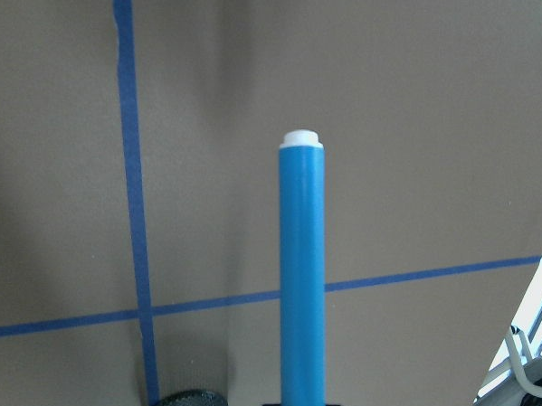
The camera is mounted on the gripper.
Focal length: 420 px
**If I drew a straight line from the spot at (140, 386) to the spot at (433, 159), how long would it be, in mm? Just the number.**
321

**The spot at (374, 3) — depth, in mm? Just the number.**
266

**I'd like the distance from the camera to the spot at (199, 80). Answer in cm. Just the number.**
25.8

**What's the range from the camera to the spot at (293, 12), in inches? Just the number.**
10.0

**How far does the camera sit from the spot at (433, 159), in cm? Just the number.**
34.2

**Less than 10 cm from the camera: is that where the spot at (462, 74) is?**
Nope

